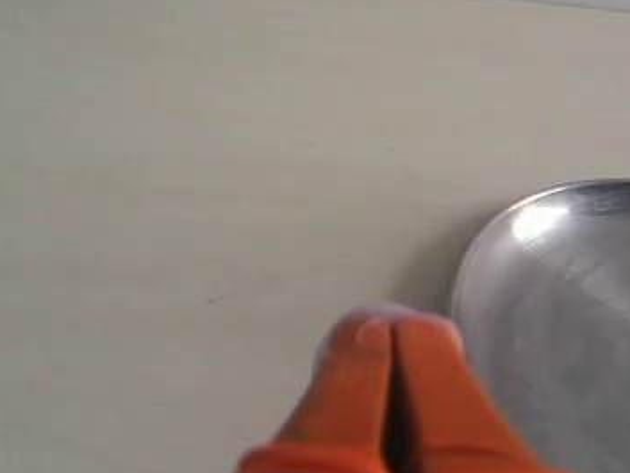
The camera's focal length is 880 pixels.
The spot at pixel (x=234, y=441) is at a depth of 32 cm.
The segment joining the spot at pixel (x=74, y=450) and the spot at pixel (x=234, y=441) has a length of 5 cm.
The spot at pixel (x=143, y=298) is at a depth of 37 cm.
